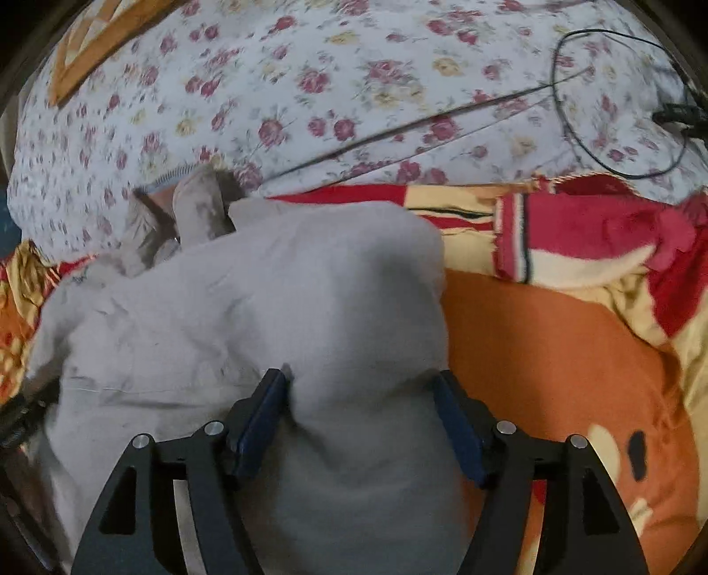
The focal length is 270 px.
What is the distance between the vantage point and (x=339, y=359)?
104 mm

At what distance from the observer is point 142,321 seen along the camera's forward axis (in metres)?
0.131

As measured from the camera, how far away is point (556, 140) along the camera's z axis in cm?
17.8

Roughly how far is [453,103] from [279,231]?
184mm

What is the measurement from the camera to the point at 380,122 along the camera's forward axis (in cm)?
19.2

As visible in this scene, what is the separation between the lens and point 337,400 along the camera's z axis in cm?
9.9

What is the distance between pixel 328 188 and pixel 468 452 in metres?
0.227

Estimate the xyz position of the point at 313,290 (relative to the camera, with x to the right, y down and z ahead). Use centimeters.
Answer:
(-2.0, -0.6, 12.0)

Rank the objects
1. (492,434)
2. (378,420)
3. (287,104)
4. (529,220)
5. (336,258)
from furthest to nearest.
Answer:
(287,104) → (529,220) → (336,258) → (378,420) → (492,434)

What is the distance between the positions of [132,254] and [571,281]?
38.1 cm

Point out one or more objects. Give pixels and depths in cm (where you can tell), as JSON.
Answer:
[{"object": "jacket", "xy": [275, 309], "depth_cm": 12.4}, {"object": "black cable", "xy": [555, 94]}]

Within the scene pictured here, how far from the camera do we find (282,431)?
9.7 cm

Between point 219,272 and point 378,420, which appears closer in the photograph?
point 378,420

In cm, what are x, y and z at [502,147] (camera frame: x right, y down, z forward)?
(13.3, -14.3, 19.6)

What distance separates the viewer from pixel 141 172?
21.3 centimetres

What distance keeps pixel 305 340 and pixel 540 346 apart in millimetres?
127

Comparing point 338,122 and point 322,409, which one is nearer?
point 322,409

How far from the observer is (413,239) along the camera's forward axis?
0.449 feet
